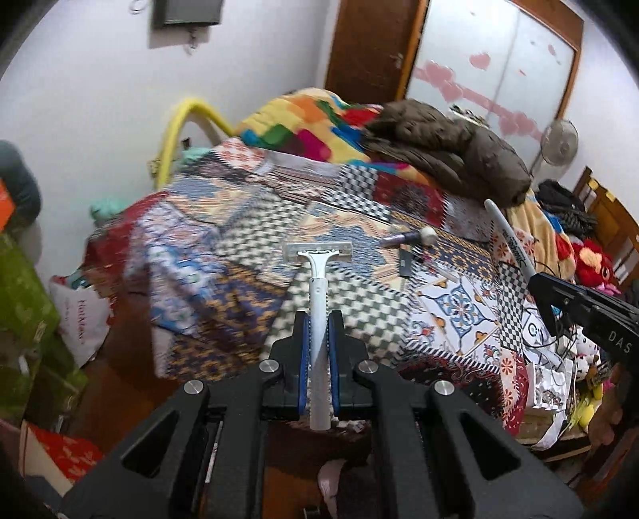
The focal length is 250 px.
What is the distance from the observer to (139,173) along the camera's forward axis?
2.956 ft

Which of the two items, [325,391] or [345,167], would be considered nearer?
[325,391]

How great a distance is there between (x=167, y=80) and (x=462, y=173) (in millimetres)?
1290

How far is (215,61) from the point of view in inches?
38.17

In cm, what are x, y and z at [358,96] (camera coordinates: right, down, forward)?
(44.0, -185.7, 236.4)

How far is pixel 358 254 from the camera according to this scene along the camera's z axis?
441 mm

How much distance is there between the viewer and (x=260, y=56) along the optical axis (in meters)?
1.292

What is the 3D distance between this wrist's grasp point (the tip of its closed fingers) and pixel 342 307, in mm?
236

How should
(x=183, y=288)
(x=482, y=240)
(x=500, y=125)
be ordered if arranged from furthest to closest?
(x=500, y=125)
(x=482, y=240)
(x=183, y=288)

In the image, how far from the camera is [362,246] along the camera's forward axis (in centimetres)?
45.7

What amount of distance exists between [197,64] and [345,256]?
55.76 inches

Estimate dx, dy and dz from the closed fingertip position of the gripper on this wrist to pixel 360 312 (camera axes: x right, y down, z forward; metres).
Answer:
(0.061, 0.048, 0.228)

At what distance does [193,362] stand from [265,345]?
147 millimetres

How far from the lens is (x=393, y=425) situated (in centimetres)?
5.1

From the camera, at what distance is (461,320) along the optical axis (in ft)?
1.209

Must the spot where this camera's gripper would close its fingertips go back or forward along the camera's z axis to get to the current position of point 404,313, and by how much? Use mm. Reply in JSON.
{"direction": "forward", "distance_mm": 237}

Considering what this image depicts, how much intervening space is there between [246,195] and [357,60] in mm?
2647

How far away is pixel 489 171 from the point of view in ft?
1.520

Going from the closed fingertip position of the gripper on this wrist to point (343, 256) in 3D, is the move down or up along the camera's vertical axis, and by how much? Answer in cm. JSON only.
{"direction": "up", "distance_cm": 3.6}

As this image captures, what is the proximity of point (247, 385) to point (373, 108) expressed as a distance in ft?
3.769

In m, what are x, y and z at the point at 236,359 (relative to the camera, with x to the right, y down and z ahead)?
(-0.138, 0.168, 0.364)

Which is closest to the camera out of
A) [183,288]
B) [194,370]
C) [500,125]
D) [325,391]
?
[325,391]

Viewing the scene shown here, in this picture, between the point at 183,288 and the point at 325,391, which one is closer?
the point at 325,391

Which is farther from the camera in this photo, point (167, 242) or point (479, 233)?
point (479, 233)

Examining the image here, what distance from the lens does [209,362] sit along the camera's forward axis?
360 mm

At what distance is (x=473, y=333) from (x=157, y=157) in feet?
4.627

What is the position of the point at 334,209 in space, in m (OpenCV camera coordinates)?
(0.031, -0.104, 0.528)
